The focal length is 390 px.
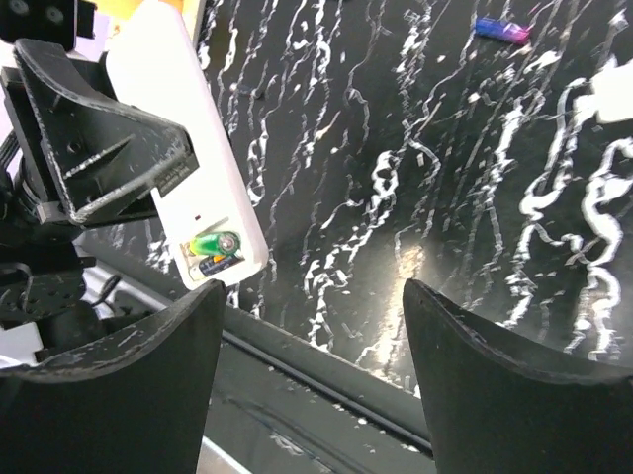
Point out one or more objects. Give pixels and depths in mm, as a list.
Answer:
- worktop (396, 148): 354 mm

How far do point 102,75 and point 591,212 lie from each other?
33.7cm

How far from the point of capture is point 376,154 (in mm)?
364

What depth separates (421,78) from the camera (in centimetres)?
34.4

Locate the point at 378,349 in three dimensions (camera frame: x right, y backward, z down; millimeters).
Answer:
(53, -353, 98)

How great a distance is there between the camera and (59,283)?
0.30 m

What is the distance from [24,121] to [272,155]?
25.3cm

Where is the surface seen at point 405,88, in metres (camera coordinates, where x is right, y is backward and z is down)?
(0.077, -0.352, -0.140)

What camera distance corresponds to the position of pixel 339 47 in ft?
1.29

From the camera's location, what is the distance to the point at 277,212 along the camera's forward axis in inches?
16.74

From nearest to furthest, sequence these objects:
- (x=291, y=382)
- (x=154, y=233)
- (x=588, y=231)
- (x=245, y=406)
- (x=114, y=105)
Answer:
(x=114, y=105), (x=588, y=231), (x=291, y=382), (x=245, y=406), (x=154, y=233)

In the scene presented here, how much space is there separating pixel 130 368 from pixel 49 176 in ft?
0.60

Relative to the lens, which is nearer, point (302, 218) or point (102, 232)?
point (302, 218)

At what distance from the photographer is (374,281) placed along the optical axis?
35.9 centimetres

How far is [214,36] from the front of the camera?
0.50 m

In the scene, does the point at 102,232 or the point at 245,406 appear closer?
the point at 245,406

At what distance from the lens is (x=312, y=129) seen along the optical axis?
40.6 centimetres

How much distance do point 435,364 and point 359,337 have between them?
260mm
